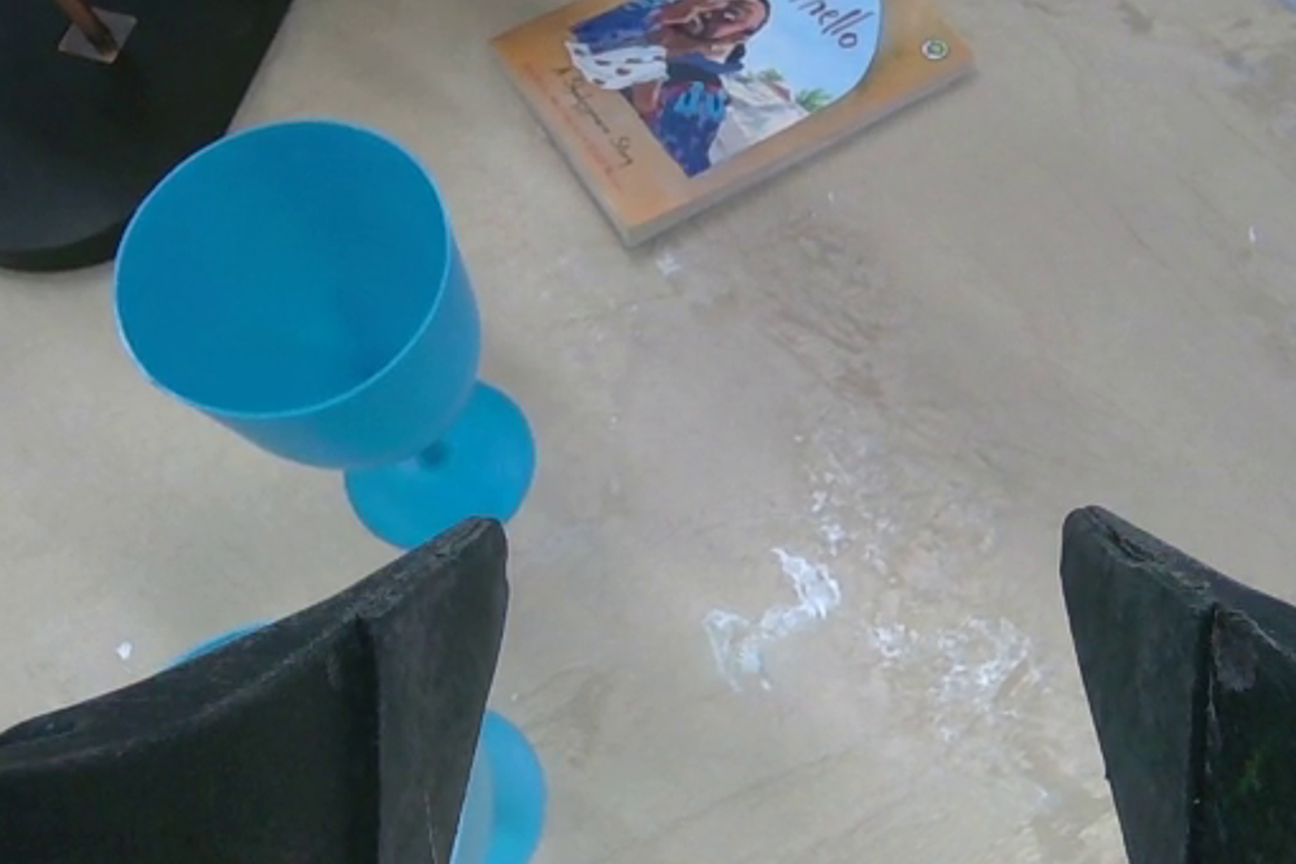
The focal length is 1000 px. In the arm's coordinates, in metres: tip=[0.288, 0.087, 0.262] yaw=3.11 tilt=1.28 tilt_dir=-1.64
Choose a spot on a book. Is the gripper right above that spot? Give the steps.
Book: at (710, 69)
Spot straight below the gripper: (711, 704)
Offset right in the picture ≈ -0.007 m
Offset up in the picture ≈ 0.289 m
Picture right, in the arm's axes = (cos(yaw), sin(yaw)) = (cos(3.11), sin(3.11)) = (-1.000, 0.032)
Picture up, in the arm's axes = (-sin(yaw), cos(yaw)) = (-0.032, -1.000)
Move = offset right × picture right + offset up × picture up = -0.007 × (-1.000, 0.032) + 0.289 × (-0.032, -1.000) = (-0.002, -0.289) m
Goal = tip + move = (0.288, 0.087) + (-0.002, -0.289) = (0.286, -0.202) m
Length of the move = √((-0.002)² + (-0.289)²) = 0.289 m
Lined up (within 0.02 m)? 0.289 ≥ 0.02, so no
